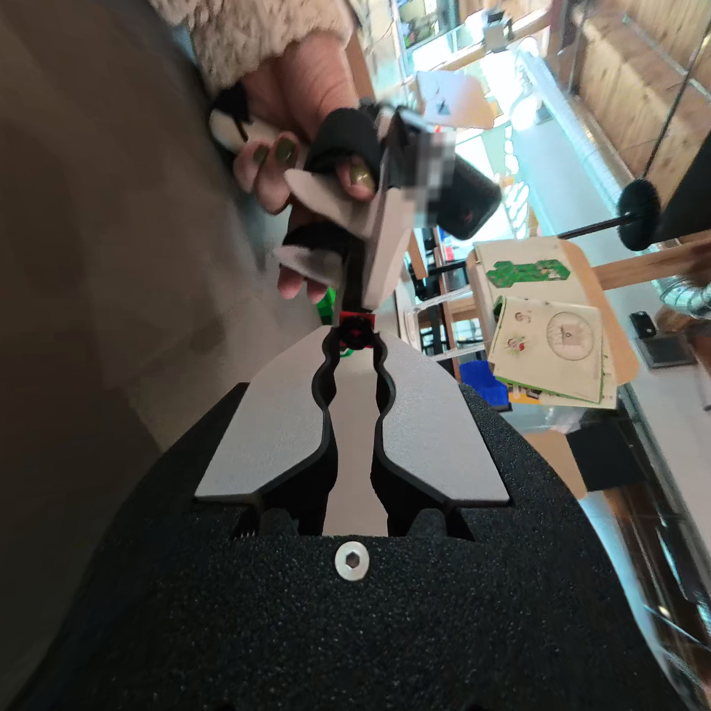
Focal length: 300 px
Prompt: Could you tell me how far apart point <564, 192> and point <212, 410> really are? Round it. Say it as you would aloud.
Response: five hundred ninety-two centimetres

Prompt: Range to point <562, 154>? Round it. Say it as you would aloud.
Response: four hundred seventy-four centimetres

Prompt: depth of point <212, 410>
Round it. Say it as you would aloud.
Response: eight centimetres

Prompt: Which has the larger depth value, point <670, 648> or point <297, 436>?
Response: point <670, 648>

